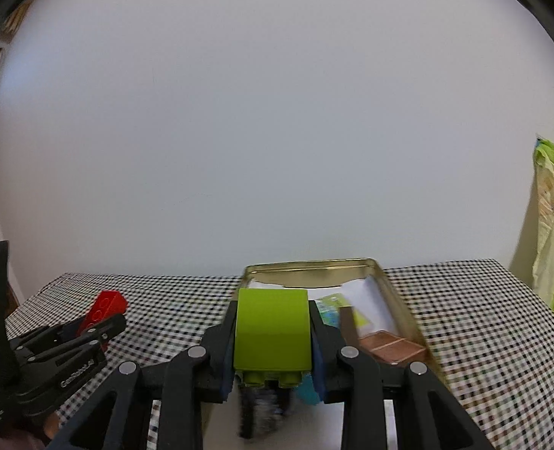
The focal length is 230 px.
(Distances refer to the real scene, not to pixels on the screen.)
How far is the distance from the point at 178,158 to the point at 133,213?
0.138 m

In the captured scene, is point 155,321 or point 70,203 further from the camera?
point 70,203

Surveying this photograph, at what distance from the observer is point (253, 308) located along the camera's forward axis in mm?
97

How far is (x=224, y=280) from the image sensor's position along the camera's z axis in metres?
0.377

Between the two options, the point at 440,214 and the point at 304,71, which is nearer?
the point at 304,71

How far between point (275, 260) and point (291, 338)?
0.922 ft

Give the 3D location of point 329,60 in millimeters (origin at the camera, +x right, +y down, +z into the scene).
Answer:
(75, -233, 265)

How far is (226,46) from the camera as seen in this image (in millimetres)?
264

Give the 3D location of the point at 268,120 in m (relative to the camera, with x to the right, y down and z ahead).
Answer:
(-0.010, -0.146, 0.305)

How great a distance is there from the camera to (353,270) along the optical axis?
11.62 inches

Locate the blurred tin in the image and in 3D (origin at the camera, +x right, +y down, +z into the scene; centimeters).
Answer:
(391, 291), at (14.6, 8.2, 26.4)

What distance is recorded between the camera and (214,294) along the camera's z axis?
338mm

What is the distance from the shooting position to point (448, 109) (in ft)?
0.873

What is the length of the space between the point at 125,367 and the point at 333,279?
0.272 m

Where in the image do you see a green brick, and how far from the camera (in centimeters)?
(272, 333), 9.0 centimeters

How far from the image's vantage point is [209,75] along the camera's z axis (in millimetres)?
283

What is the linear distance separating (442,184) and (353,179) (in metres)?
0.160

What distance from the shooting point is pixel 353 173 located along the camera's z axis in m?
0.320

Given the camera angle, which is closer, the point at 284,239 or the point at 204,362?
the point at 204,362
